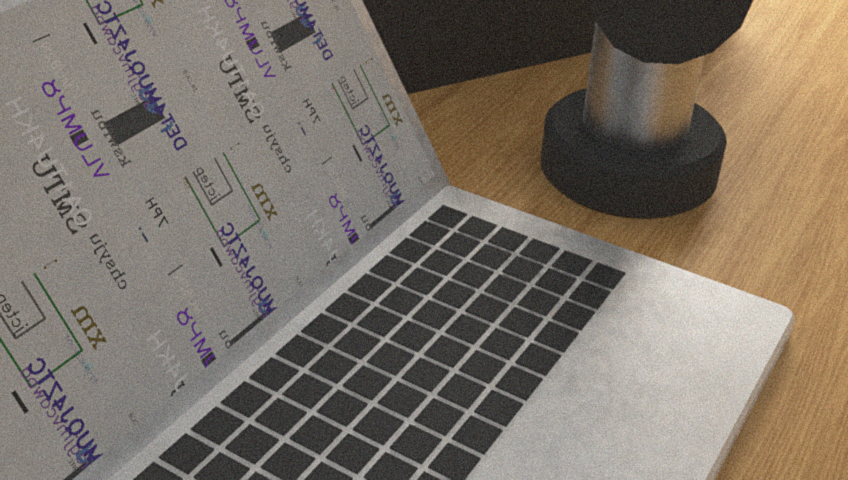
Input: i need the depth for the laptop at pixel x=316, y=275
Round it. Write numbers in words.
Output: fifty-one centimetres
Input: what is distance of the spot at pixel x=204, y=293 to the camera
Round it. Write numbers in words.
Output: forty-six centimetres
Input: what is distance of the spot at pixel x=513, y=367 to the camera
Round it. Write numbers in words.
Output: forty-seven centimetres
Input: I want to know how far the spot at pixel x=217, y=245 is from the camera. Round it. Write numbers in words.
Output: forty-seven centimetres
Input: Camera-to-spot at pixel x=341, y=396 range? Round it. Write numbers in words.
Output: forty-five centimetres
